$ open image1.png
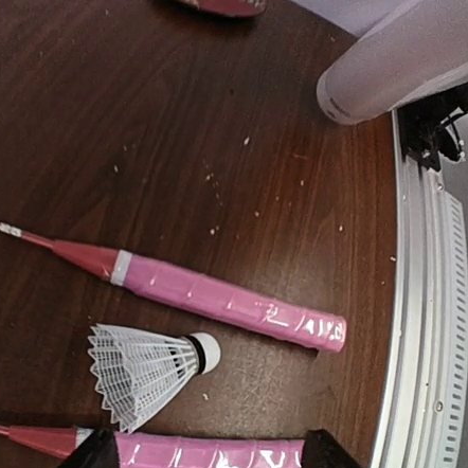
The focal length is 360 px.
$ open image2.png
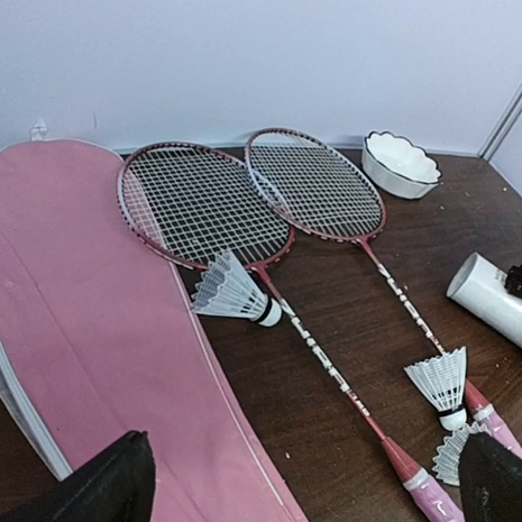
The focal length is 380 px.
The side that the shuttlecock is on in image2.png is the right.
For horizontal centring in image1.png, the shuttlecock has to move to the right.
